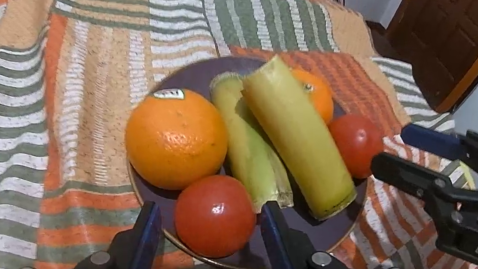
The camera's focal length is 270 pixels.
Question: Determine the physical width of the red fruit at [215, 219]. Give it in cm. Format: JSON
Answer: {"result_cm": 4.3}

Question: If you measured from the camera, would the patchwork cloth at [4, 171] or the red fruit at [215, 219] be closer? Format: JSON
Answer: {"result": "red fruit"}

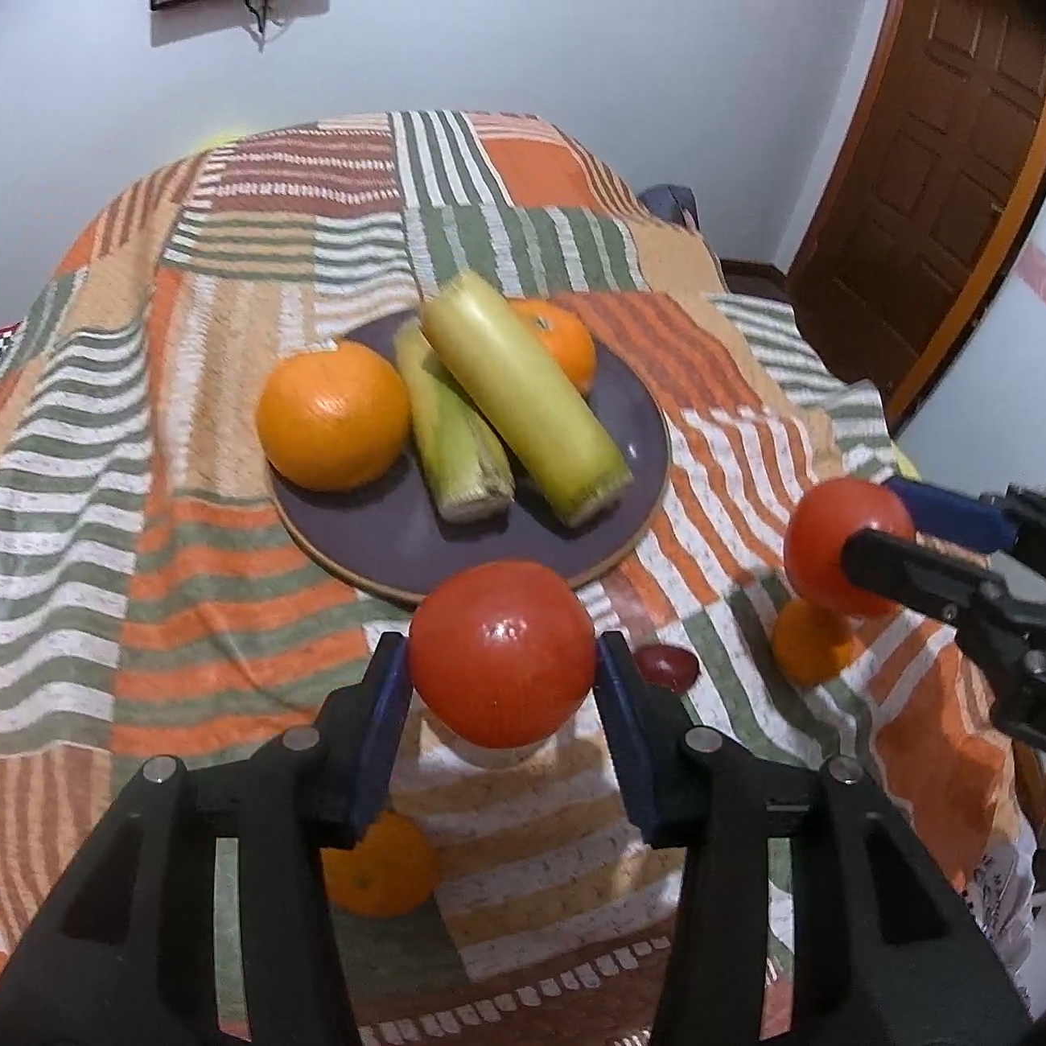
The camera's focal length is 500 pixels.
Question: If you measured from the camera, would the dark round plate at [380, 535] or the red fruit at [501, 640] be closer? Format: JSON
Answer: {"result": "red fruit"}

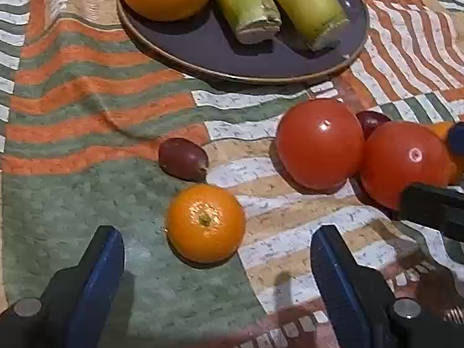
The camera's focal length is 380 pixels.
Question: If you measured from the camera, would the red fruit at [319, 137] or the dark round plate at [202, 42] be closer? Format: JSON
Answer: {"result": "red fruit"}

